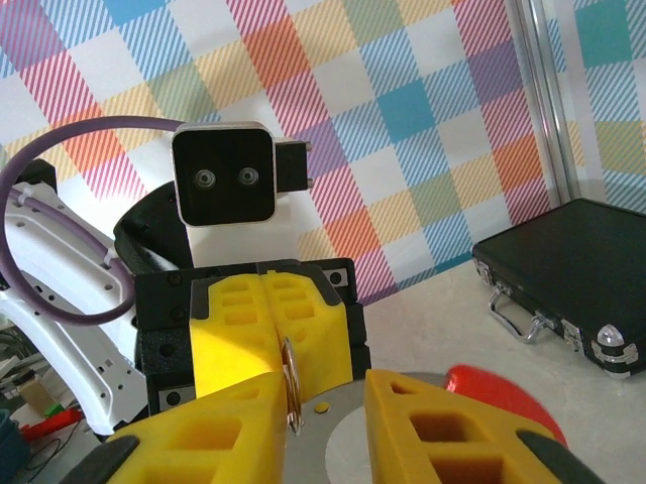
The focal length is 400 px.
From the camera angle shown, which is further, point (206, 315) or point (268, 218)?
point (268, 218)

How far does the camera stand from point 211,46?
25.34 inches

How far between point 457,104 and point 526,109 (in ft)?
0.450

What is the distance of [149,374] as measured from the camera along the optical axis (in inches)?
6.61

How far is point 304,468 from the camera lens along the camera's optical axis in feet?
1.523

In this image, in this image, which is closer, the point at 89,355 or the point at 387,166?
the point at 89,355

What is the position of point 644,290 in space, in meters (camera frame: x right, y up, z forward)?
(0.340, -0.050, 0.410)

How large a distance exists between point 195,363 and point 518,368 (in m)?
0.471

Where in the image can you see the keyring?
(291, 385)

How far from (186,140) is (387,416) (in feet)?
0.420

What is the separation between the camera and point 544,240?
1.887 feet

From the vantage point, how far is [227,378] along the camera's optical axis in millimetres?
104

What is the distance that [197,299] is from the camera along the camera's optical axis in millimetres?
135

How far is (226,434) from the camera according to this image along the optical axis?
7.3cm

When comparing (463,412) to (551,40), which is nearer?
(463,412)

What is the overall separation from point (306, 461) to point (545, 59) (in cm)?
74.5

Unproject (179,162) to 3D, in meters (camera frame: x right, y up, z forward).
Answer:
(-0.055, 0.032, 0.157)

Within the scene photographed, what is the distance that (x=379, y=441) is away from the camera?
0.233 ft
